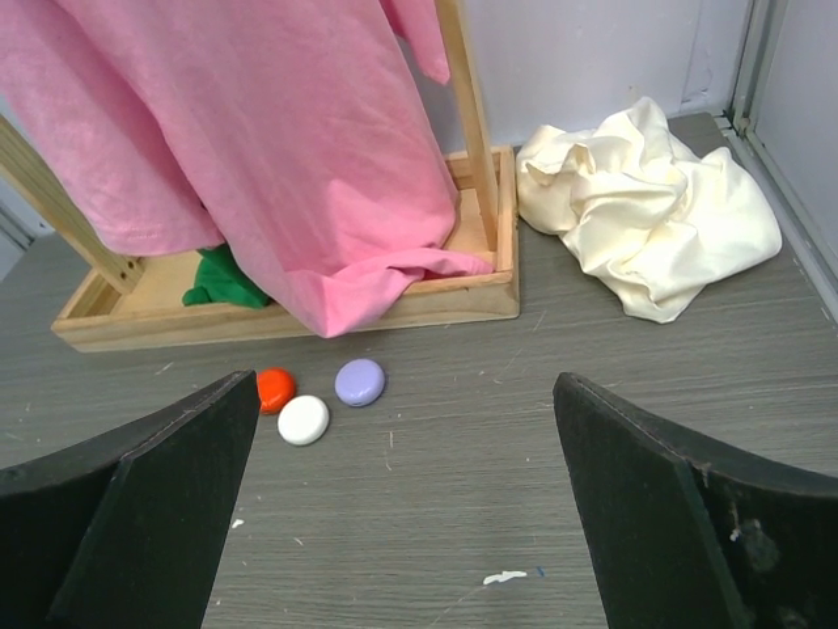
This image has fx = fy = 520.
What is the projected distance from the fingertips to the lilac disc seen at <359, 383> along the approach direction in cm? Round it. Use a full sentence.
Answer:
The fingertips would draw even with the lilac disc seen at <359, 383> after a forward move of 19cm.
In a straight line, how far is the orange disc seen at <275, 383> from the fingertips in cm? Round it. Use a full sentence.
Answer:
From the fingertips, the distance to the orange disc seen at <275, 383> comes to 39cm.
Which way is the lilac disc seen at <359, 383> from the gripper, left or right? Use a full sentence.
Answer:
For alignment with the lilac disc seen at <359, 383>, the direction of travel is left.
